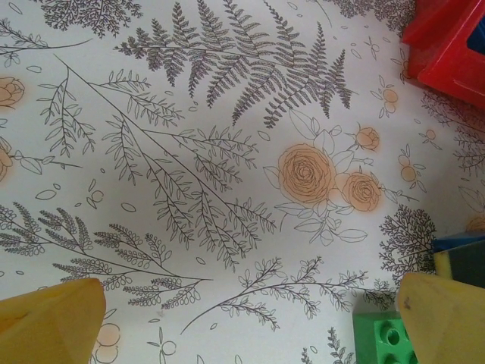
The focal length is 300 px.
How far away is the green brick from the hand's fingertips in centimetres? Number only.
=> 10.4
